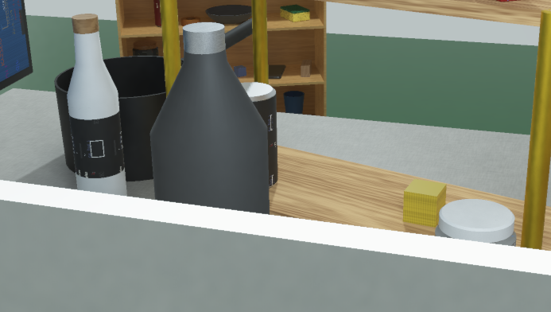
Question: Between the bottle at (95, 115) and the surface at (546, 61), which is further from where the shot was taken?
Answer: The bottle at (95, 115)

Question: What's the depth of the surface at (529, 205) in this frame? Round it. Say it as you would aloud.
Answer: Eighty-six centimetres

Question: Compare the block at (424, 202) with the surface at (120, 281): which one is closer to the camera?
Answer: The surface at (120, 281)

Question: Any idea how far the bottle at (95, 115) is from the surface at (88, 189)? Round it. Say it as you would aloud.
Answer: Ten centimetres

Question: What is the distance between the camera and the surface at (86, 150)? Round it. Say it as you would aloud.
Answer: One hundred eight centimetres

Question: What's the length of the vector from the block at (424, 202) to the surface at (120, 281)? Round it. Say it as you would aloud.
Answer: Sixty-three centimetres

